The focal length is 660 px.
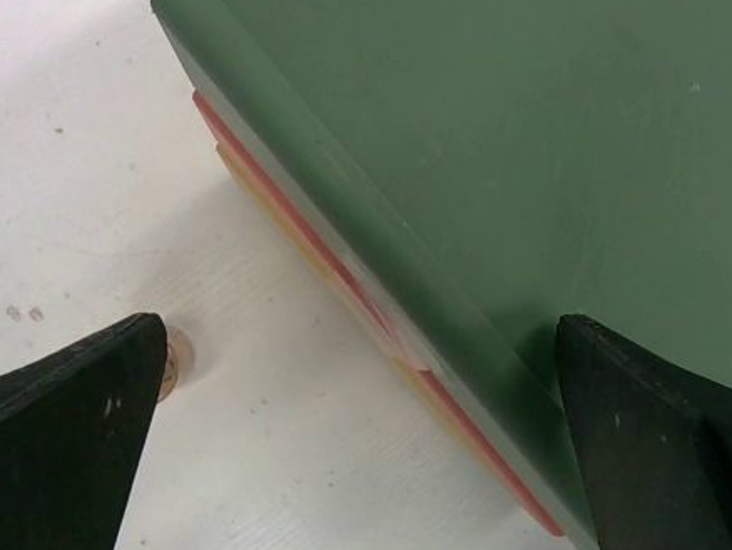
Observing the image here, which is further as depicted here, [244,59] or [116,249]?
[116,249]

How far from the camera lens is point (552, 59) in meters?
0.15

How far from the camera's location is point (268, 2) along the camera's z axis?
0.15 metres

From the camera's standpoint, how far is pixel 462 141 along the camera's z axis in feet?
0.50

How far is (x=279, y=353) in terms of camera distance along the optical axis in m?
0.36

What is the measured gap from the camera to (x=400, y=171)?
0.15m

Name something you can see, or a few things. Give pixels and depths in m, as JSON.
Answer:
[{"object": "green box", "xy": [597, 81], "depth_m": 0.156}]

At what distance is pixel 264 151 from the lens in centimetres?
15.4

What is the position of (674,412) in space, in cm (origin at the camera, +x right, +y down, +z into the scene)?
(4.2, 1.9, 8.9)

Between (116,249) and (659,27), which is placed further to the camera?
(116,249)

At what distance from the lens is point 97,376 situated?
11.8 cm

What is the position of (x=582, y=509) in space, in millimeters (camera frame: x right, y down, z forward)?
(49, 53, 149)

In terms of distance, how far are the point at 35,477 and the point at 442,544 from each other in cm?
30.7

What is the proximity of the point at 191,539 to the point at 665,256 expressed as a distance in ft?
0.96

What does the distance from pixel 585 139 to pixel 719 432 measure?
9.3cm

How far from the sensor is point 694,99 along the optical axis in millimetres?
160

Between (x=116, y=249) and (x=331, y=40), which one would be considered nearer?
(x=331, y=40)

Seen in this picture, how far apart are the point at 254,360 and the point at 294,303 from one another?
3.8 cm
